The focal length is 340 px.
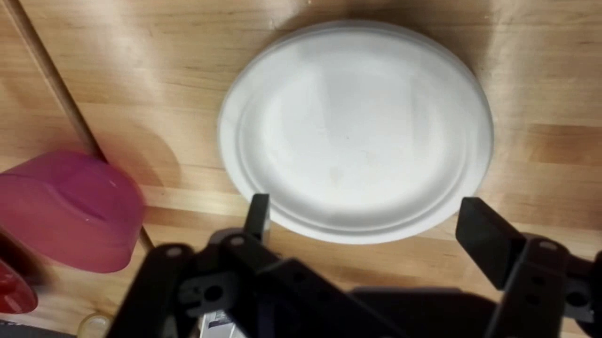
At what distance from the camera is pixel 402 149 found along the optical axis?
0.21m

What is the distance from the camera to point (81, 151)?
0.921 feet

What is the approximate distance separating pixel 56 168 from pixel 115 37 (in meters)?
0.13

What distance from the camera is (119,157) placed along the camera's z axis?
0.903 feet

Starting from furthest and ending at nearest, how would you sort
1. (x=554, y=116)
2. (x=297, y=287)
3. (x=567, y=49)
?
1. (x=554, y=116)
2. (x=567, y=49)
3. (x=297, y=287)

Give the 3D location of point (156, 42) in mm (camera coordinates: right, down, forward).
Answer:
(-85, -74, 202)

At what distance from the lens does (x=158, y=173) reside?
0.28m

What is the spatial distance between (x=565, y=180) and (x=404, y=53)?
0.14m

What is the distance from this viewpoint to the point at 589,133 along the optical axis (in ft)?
0.61

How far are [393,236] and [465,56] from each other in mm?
122

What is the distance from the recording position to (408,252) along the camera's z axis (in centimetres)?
28.0

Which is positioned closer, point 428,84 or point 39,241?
point 428,84

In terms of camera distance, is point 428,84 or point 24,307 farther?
point 24,307

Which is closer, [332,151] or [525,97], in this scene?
[525,97]

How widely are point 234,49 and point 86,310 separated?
1.649ft

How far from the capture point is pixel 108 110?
0.24 metres

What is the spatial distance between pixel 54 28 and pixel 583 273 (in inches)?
11.28

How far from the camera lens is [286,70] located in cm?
18.9

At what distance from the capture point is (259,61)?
17.7 cm

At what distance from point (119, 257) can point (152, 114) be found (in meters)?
0.14

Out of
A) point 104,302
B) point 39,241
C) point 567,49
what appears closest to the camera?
point 567,49

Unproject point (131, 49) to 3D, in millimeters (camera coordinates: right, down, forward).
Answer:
(-103, -72, 209)

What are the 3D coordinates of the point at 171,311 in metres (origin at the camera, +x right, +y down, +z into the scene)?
(-0.032, 0.035, 0.084)
